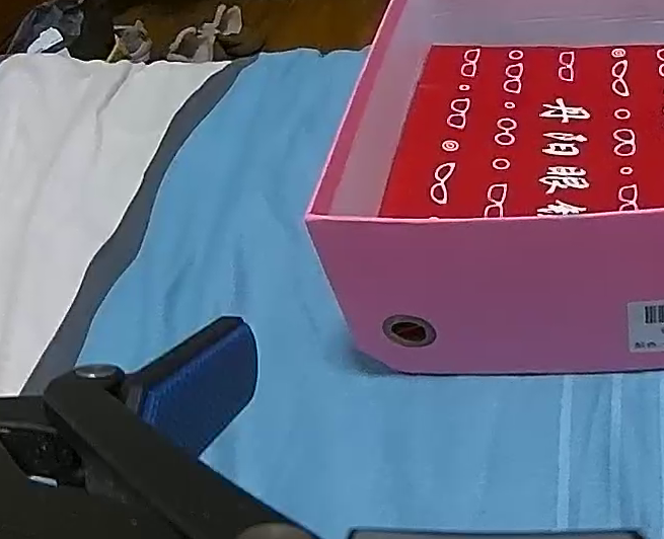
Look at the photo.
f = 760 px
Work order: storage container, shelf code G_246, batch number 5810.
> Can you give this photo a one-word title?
Unboxing
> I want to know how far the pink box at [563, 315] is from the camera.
33.9 cm.
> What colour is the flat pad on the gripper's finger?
The pad on the gripper's finger is dark blue.
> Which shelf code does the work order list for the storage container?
Shelf code G_246
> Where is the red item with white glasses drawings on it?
It is inside the open box.
